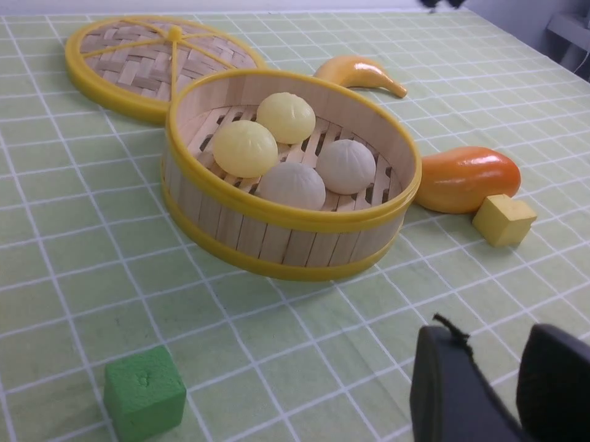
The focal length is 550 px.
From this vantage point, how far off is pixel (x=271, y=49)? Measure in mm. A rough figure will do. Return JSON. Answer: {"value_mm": 742}
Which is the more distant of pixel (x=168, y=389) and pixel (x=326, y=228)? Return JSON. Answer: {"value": "pixel (x=326, y=228)"}
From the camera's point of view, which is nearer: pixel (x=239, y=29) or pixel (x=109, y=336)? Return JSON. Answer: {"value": "pixel (x=109, y=336)"}
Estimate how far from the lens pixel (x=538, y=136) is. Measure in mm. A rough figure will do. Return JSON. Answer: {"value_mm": 730}
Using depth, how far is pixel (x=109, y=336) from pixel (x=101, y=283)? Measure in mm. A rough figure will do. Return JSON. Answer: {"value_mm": 45}
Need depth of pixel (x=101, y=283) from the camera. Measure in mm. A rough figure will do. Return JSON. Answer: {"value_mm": 381}
